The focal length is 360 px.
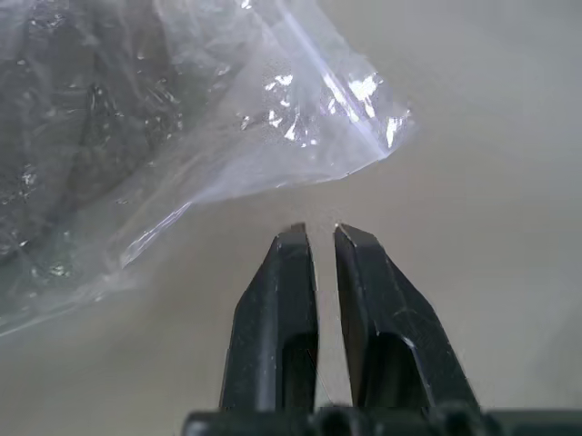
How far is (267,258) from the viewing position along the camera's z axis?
77 mm

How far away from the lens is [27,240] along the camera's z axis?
0.118 m

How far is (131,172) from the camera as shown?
131 millimetres

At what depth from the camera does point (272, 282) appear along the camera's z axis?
69 millimetres

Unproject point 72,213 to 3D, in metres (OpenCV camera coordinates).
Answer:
(-0.077, -0.002, 0.125)

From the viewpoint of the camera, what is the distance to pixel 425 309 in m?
0.065

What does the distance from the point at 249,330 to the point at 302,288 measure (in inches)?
0.49

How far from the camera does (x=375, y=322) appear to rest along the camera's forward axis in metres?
0.061

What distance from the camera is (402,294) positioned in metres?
0.067

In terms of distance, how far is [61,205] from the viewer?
123mm

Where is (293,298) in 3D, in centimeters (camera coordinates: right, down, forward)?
(0.0, 1.4, 6.6)

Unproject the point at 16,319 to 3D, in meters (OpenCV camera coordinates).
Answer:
(-0.090, 0.033, 0.116)

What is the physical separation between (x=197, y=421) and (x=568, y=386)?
0.466ft

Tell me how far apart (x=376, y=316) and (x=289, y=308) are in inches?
0.60

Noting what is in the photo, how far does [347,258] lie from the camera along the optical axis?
76mm
